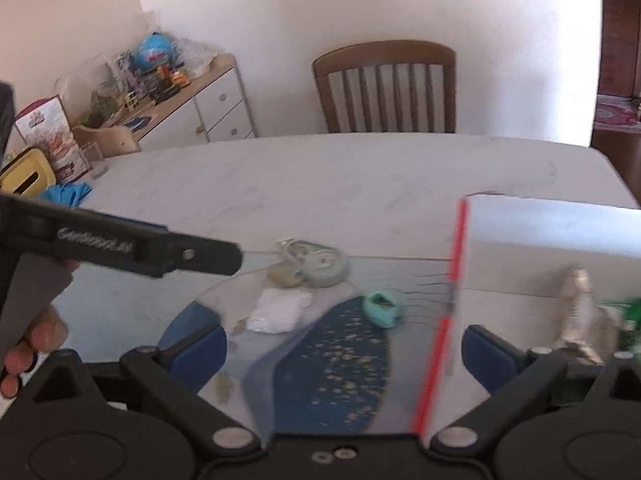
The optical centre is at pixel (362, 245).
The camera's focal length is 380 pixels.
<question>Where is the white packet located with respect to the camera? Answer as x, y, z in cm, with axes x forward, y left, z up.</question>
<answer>(35.2, 6.5, -6.6)</answer>
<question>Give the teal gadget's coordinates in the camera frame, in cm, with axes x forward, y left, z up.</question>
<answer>(33.2, -3.1, -6.2)</answer>
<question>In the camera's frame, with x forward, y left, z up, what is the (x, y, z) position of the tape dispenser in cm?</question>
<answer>(39.8, 3.2, -2.5)</answer>
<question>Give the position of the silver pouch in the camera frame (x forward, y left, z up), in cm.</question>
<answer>(25.2, -18.3, -5.9)</answer>
